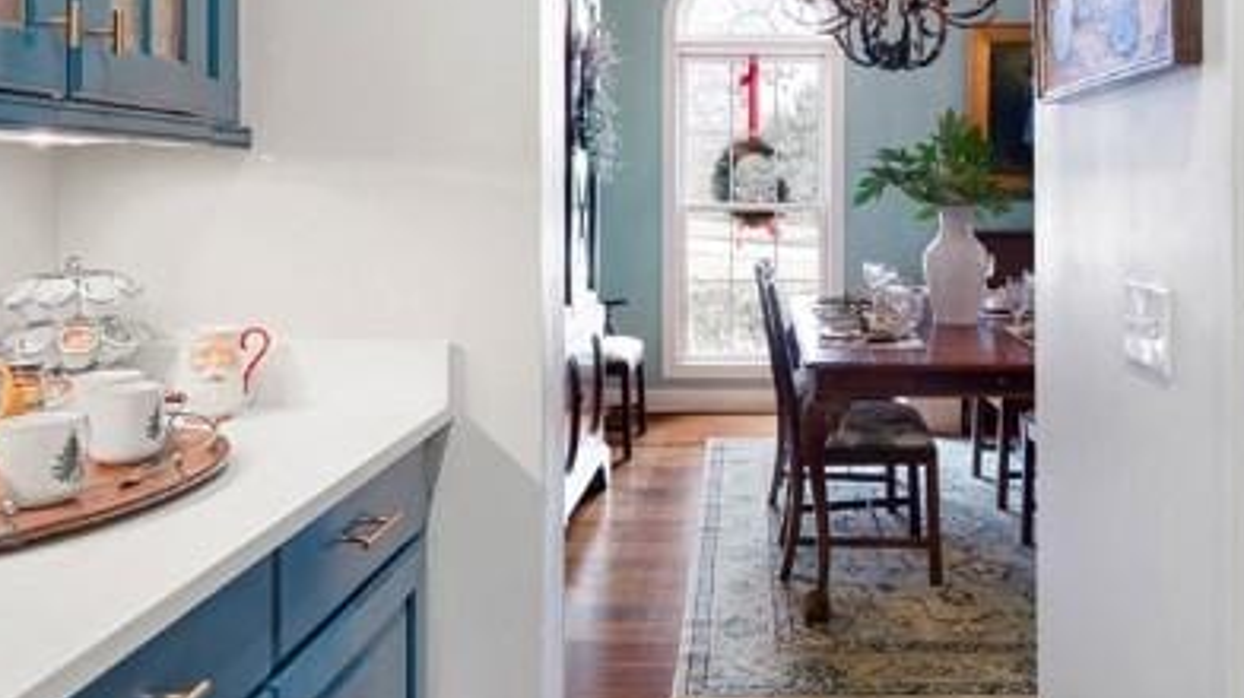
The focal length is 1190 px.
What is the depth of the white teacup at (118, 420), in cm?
142.3
